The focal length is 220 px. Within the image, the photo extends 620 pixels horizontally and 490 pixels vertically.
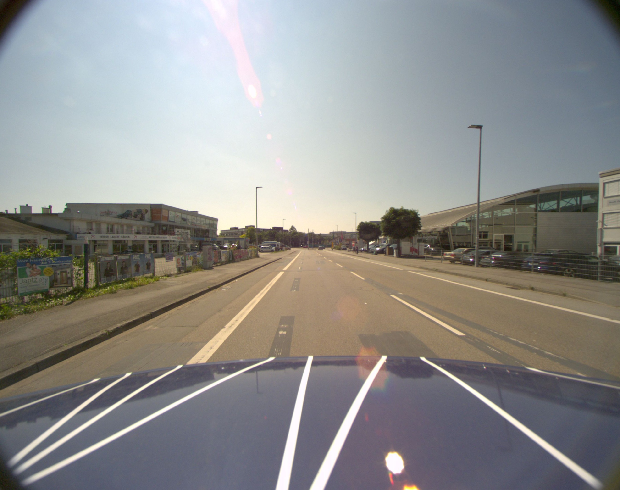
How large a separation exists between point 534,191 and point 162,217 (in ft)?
212

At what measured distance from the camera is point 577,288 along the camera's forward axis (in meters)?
8.33

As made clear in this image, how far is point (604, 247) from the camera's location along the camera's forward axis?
21.6 m

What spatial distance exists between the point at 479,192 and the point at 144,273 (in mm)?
19046

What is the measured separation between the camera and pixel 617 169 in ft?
67.7

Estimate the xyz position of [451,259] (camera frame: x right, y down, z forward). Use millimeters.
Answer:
(11223, 1005, 17417)

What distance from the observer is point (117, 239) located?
3238cm

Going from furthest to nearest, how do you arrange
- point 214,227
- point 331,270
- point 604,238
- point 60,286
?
point 214,227 > point 604,238 > point 331,270 > point 60,286

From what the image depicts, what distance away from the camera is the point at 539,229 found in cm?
3029

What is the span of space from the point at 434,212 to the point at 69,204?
82.2 metres

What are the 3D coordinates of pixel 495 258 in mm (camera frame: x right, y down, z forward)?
(11655, 693, 13751)

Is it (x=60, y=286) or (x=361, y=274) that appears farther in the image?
(x=361, y=274)

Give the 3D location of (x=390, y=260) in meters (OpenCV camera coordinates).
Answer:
(9.35, 1.49, 25.63)

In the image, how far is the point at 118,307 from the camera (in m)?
5.65

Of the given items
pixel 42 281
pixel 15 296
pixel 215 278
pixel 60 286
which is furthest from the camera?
pixel 215 278

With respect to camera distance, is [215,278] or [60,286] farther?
[215,278]

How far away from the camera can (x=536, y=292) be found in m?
8.01

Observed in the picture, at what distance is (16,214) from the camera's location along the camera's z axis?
30.5 metres

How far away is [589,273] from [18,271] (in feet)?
60.8

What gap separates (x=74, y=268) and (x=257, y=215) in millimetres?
22556

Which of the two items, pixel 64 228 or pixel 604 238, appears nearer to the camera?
pixel 604 238

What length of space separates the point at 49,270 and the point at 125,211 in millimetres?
53079

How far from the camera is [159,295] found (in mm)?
7001
